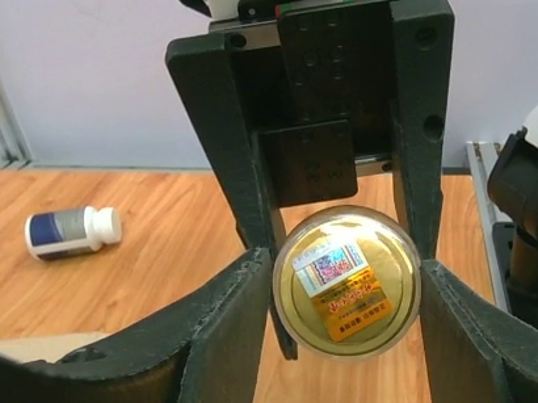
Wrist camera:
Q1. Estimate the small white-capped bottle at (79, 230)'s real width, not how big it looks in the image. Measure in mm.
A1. 49 mm

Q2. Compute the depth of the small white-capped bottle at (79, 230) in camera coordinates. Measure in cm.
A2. 54.5 cm

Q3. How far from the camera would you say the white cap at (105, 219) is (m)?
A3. 0.561 m

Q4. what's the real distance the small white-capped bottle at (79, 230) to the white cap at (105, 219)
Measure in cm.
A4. 2.8 cm

